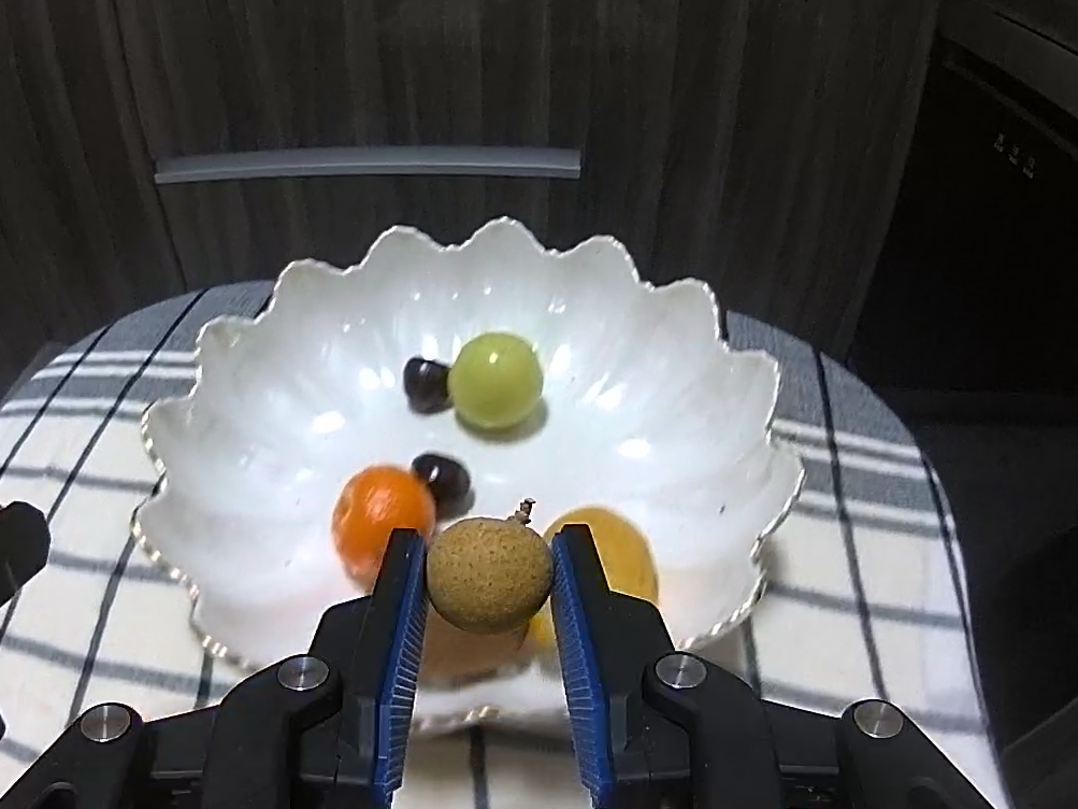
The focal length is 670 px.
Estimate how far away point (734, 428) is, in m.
0.289
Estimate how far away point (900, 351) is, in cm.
69.8
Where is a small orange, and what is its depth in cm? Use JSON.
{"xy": [384, 498], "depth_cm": 26.2}
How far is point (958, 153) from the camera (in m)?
0.533
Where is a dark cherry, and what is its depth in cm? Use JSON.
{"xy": [426, 377], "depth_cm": 34.6}
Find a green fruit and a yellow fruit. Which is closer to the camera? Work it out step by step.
Green fruit: pixel (498, 377), depth ≈ 32.2 cm
Yellow fruit: pixel (623, 547), depth ≈ 24.4 cm
Comparison: 24.4 < 32.2
Closer to the camera: yellow fruit
